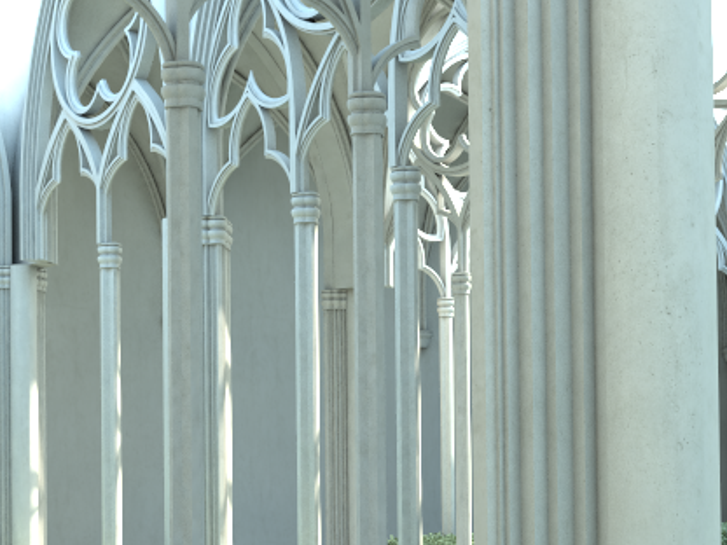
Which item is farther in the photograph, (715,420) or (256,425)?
(256,425)

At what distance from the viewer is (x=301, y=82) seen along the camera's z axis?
12852mm

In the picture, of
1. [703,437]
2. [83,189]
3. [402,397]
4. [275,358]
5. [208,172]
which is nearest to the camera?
[703,437]

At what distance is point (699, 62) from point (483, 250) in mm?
643

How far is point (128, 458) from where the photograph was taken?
22.3 meters

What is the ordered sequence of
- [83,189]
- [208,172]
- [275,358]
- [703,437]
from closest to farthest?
[703,437] → [208,172] → [83,189] → [275,358]

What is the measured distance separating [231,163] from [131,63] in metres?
2.10

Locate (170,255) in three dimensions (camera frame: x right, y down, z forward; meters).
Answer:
(-1.05, -0.09, 8.47)

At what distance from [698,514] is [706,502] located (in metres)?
0.04

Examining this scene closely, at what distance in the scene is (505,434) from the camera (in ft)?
11.6

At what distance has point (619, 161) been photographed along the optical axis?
357cm

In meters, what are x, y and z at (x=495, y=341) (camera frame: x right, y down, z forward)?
(0.30, 0.16, 3.58)

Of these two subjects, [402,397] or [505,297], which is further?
[402,397]

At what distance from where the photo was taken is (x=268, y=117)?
43.2 ft

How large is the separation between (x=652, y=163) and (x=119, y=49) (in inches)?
722

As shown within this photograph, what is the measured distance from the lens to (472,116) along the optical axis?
144 inches

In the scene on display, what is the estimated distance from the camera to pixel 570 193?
3.63 meters

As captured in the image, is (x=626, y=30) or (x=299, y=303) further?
(x=299, y=303)

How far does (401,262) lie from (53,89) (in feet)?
20.9

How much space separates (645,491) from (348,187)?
633 inches

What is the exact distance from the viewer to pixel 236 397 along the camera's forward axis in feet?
77.5

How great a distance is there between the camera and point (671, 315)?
3.50m

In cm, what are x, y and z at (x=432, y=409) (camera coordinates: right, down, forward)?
(116, 230, 2598)
